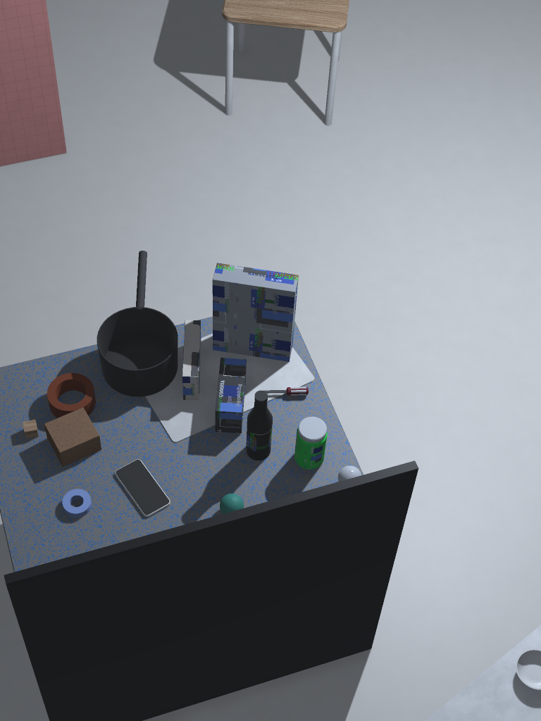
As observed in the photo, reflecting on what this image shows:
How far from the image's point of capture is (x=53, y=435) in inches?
110.38

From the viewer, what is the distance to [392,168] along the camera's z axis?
4.350 metres

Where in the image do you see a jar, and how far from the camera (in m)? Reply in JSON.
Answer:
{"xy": [311, 443], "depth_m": 2.756}

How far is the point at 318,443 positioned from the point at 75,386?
643 millimetres

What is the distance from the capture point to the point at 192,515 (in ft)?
9.058

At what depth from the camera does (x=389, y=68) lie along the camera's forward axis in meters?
4.690

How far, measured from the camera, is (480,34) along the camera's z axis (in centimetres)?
483.9

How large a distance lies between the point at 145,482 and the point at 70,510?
0.616 ft

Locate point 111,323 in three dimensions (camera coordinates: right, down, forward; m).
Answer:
(-0.401, -0.093, 2.978)

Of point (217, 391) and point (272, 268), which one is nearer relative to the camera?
point (217, 391)

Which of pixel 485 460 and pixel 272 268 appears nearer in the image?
pixel 485 460

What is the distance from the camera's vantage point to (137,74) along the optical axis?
15.136ft

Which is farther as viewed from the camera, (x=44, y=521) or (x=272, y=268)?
(x=272, y=268)

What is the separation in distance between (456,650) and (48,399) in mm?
1308

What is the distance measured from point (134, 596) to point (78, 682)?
1.292 feet

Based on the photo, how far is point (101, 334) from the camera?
2947mm

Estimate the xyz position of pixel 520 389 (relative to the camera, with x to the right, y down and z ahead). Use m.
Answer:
(0.797, 0.093, 3.767)

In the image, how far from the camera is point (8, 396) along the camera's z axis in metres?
2.943
